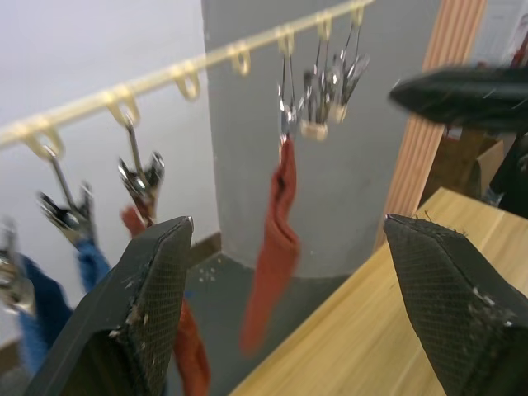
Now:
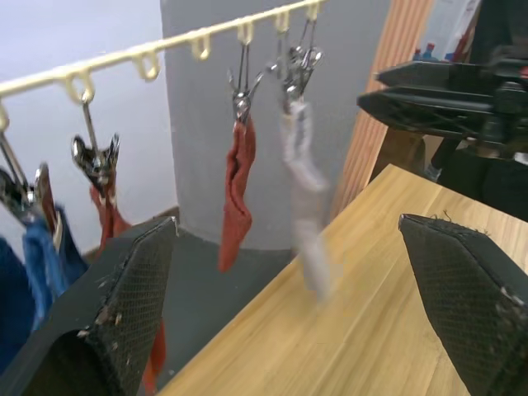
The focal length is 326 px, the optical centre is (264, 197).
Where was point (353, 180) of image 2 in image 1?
[400, 206]
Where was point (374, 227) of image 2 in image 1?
hidden
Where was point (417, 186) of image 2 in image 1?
[474, 212]
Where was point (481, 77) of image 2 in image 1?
moved
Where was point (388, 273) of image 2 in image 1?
hidden
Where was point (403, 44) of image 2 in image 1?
[451, 60]
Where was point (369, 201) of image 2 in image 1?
hidden
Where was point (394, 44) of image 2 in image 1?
[442, 61]
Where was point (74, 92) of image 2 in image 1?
moved
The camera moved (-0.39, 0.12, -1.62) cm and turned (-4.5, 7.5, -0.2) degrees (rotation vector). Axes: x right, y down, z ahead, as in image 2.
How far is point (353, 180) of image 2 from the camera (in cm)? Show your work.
Match in image 1: (400, 206)
Lens distortion: small
Corrected for the turn = (400, 206) rotated by (4.5, -7.5, 0.2) degrees = (352, 181)
Shift in x = 352 - 353 = -1 px, too small to triangulate
Estimated depth ≈ 53.5 cm
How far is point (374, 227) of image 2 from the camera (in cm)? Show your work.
Match in image 1: hidden, so can't triangulate
Estimated depth ≈ 45.6 cm
